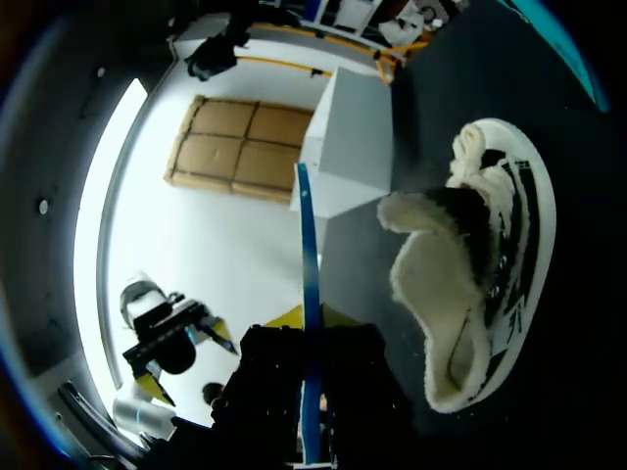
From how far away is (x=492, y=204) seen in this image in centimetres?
8.7

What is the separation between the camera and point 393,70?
1.472 meters

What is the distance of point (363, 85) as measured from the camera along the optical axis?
1.222 feet

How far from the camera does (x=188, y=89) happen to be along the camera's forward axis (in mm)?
1441

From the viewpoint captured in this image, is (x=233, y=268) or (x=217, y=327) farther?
(x=233, y=268)

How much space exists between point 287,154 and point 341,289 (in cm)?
118.9

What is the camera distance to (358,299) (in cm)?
40.4

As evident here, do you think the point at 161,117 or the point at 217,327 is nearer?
the point at 217,327

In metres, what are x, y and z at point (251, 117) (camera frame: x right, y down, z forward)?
(-0.497, -0.909, 1.405)

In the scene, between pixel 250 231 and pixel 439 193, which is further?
pixel 250 231

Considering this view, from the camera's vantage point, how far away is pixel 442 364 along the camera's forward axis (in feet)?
0.439

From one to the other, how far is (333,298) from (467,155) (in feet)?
1.611

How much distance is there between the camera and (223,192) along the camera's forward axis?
1.391 meters

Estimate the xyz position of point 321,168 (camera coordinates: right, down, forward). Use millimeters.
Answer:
(12, -104, 330)

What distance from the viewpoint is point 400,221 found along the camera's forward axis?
11.6 centimetres

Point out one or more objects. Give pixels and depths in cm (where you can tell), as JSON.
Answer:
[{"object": "insole", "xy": [309, 295]}, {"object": "fleece-lined shoe", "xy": [480, 295], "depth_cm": 7.0}]

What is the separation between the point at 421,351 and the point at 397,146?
1.142 ft

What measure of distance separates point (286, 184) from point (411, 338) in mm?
1313
